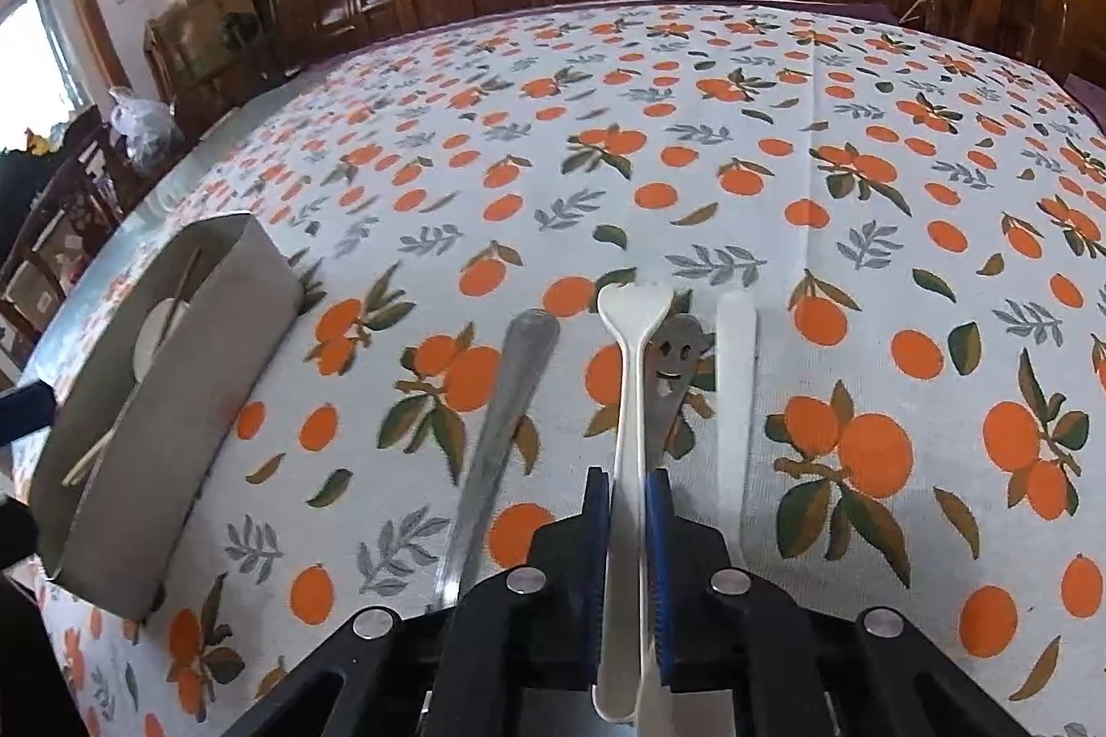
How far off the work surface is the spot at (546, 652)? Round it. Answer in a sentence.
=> The spot at (546, 652) is 2 inches above the work surface.
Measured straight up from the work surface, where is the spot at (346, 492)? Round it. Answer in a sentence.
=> The spot at (346, 492) is 0 inches above the work surface.
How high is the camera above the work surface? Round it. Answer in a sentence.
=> The camera is 5 inches above the work surface.
